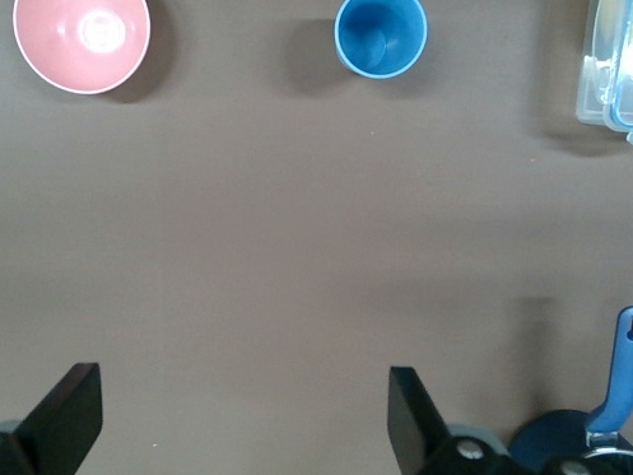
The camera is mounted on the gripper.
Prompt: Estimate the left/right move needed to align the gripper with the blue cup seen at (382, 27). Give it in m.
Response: 0.120 m right

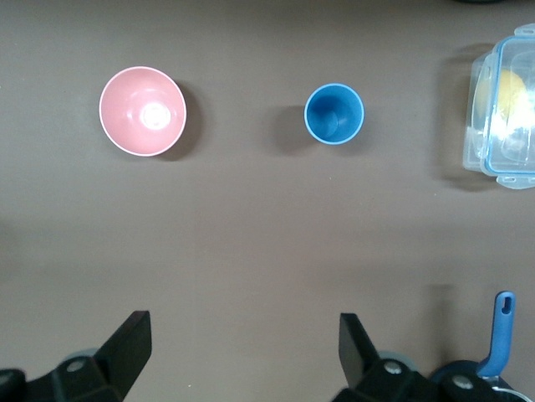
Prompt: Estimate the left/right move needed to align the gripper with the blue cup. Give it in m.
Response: 0.120 m right

